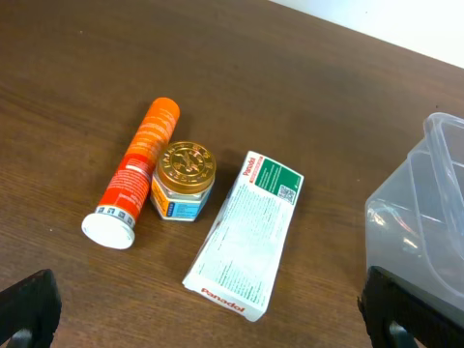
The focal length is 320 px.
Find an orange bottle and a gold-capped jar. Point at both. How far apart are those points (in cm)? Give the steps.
Orange bottle: pixel (108, 223), depth: about 19.7 cm
Gold-capped jar: pixel (184, 177), depth: about 20.4 cm
Difference across the image: about 5.5 cm
Depth difference = 20.4 - 19.7 = 0.7 cm
Distance = sqrt(difference across the image^2 + depth difference^2) = sqrt(5.5^2 + 0.7^2) = 5.5 cm
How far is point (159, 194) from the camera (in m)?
0.217
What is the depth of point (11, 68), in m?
0.304
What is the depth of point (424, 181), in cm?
21.7
